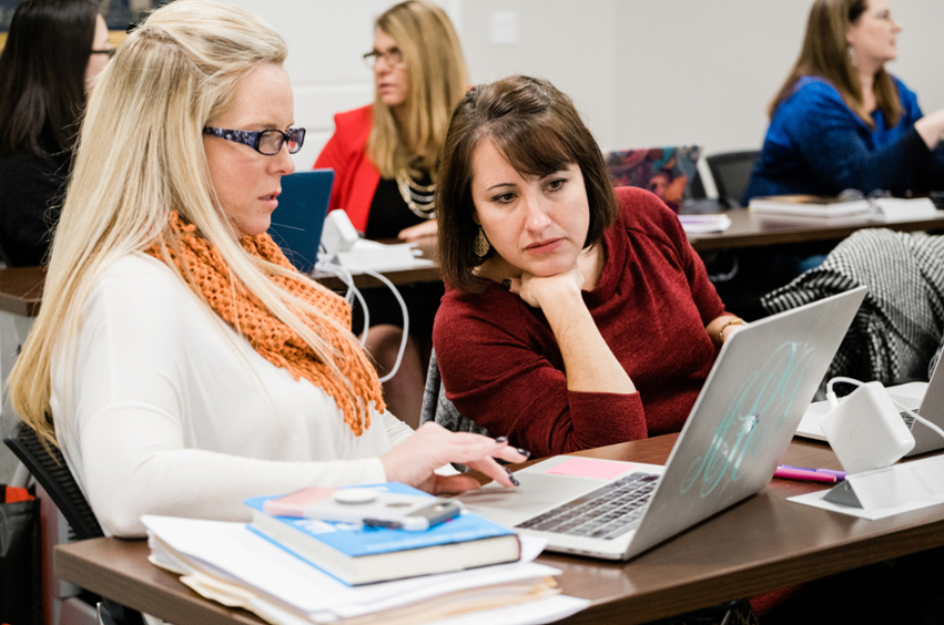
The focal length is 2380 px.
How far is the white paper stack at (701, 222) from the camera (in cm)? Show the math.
Edge pixels: (681, 224), (731, 223)
Actual span ≈ 11.6 cm
Span in pixels = √((731 - 681)² + (224 - 223)²) = 50 px
Depth = focal length · actual span / span in pixels = 2380 · 11.6 / 50 = 552.2 cm
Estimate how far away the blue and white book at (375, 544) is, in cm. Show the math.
Edge pixels: (245, 501), (520, 554)
Actual span ≈ 25.1 cm
Span in pixels = √((520 - 245)² + (554 - 501)²) = 280 px
Depth = focal length · actual span / span in pixels = 2380 · 25.1 / 280 = 213.3 cm
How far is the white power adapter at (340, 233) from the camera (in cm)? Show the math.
Edge pixels: (328, 214), (349, 250)
Actual span ≈ 8.4 cm
Span in pixels = √((349 - 328)² + (250 - 214)²) = 42 px
Depth = focal length · actual span / span in pixels = 2380 · 8.4 / 42 = 476.0 cm
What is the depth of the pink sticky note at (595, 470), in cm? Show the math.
Edge pixels: (545, 472), (634, 465)
Actual span ≈ 9.6 cm
Span in pixels = √((634 - 545)² + (472 - 465)²) = 89 px
Depth = focal length · actual span / span in pixels = 2380 · 9.6 / 89 = 256.7 cm
